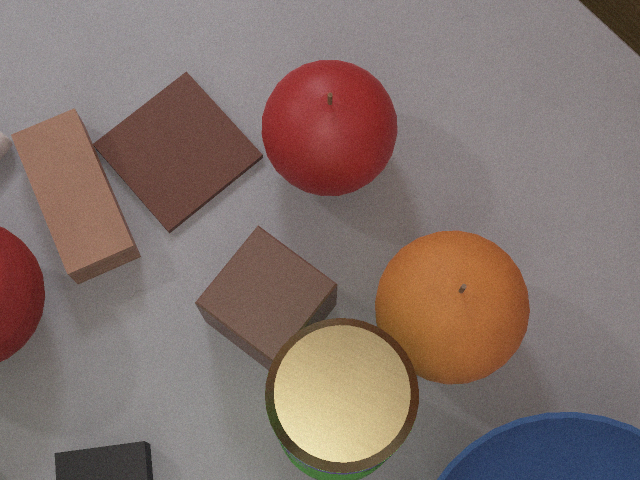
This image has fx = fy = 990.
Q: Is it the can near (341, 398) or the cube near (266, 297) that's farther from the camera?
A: cube
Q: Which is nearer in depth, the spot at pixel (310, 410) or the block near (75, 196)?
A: spot at pixel (310, 410)
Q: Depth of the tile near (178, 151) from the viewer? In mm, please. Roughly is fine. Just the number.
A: 574
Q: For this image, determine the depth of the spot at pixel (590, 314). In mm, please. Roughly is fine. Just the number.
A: 552
